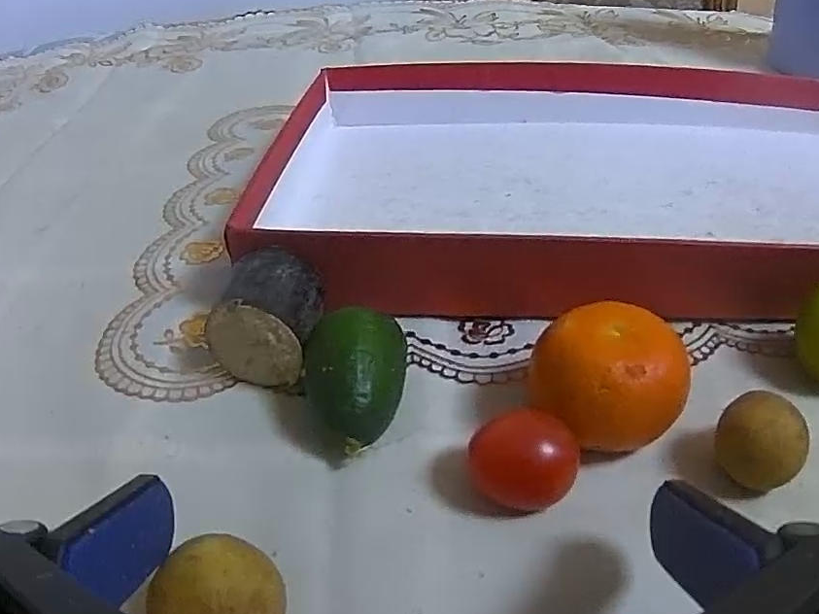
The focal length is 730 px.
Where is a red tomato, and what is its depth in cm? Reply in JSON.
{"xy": [523, 459], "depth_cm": 16.6}
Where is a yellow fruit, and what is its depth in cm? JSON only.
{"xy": [215, 593], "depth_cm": 13.2}
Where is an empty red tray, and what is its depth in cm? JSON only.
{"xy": [628, 269], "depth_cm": 22.1}
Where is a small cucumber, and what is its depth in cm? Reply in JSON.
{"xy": [357, 375], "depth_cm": 18.7}
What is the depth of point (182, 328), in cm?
24.1
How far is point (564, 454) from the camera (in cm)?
16.8
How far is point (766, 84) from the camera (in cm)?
35.8
